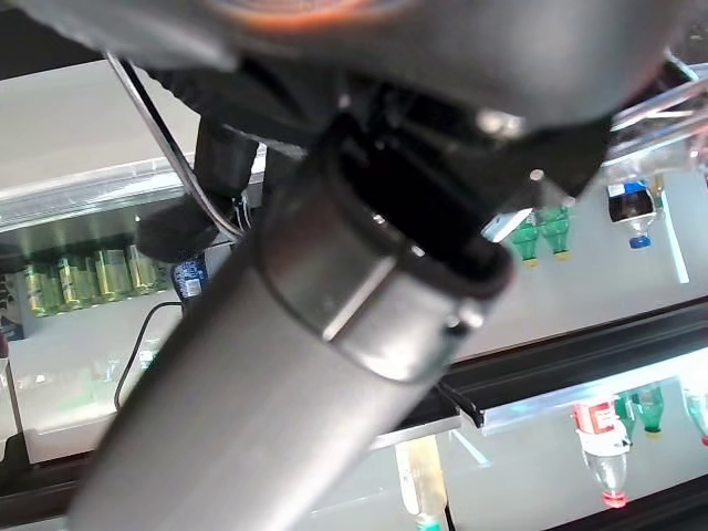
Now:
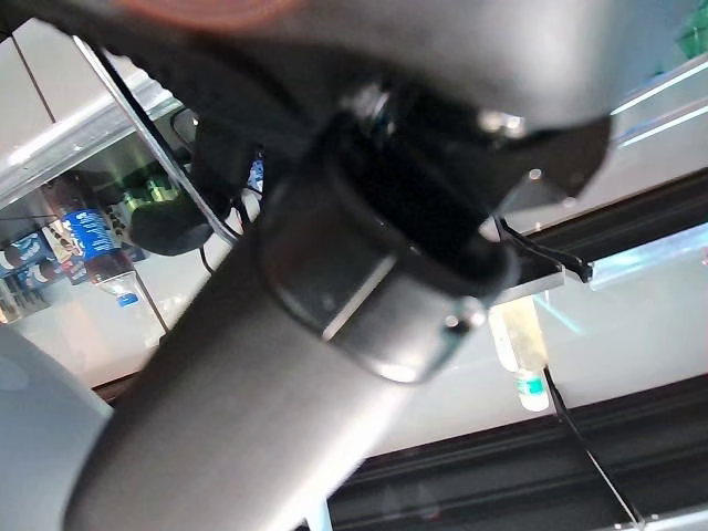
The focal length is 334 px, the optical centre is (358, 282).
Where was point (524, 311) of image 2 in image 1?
[428, 449]
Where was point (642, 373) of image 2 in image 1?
[532, 515]
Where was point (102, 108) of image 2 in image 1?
[37, 191]
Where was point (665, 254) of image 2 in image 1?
[540, 410]
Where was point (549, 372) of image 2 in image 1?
[449, 511]
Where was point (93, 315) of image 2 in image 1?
out of view
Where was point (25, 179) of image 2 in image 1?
out of view
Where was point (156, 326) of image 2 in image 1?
[11, 422]
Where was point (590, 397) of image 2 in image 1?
out of view
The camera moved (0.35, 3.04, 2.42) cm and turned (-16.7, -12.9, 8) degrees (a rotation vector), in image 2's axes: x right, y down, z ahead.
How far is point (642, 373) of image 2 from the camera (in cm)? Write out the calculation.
Match in image 1: (532, 515)
Lens distortion: small
Without the rotation = (532, 515) rotated by (16.7, 12.9, -8) degrees = (633, 385)
Shift in y = 385 - 373 = 12 px
Pixels from centre = 385 - 282 = 103 px
Depth = (focal length * move down - pixels from centre * move ahead) / shift = (334 * 3.04 - 103 * 2.42) / 12 = (1015.36 - 249.26) / 12 = 766.1 / 12 = 63.8 cm
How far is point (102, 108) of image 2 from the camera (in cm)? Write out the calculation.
Match in image 1: (37, 191)
Lens distortion: small
Without the rotation = (37, 191) rotated by (16.7, 12.9, -8) degrees = (121, 142)
Shift in y = 142 - 108 = 34 px
Pixels from centre = 142 - 282 = -140 px
Depth = (focal length * move down - pixels from centre * move ahead) / shift = (334 * 3.04 - (-140) * 2.42) / 34 = (1015.36 - (-338.8)) / 34 = 1354.16 / 34 = 39.8 cm
